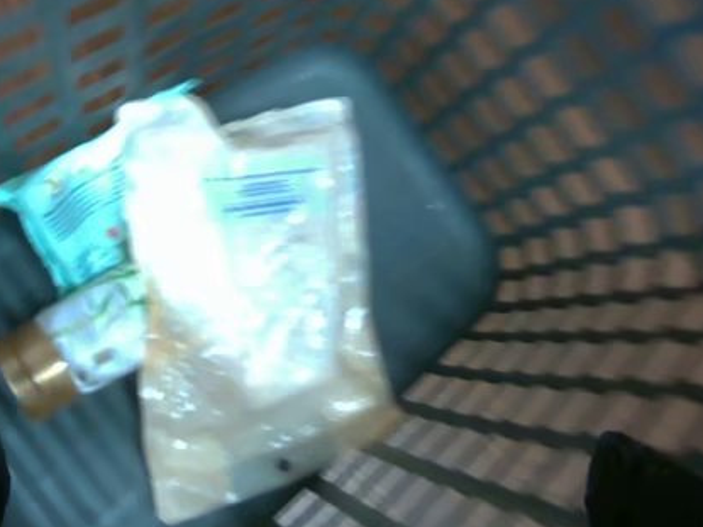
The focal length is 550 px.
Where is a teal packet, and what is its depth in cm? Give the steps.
Location: (63, 199)
Endpoints: (52, 160), (108, 270)
Size in the image = sqrt((108 - 52)**2 + (270 - 160)**2) = 123 px
True size ~ 6.6 cm
Depth = focal length * true size / size in the image = 550 * 6.6 / 123 = 29.5 cm
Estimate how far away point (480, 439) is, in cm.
26.7
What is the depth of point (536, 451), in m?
0.24
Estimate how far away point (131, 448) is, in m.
0.32
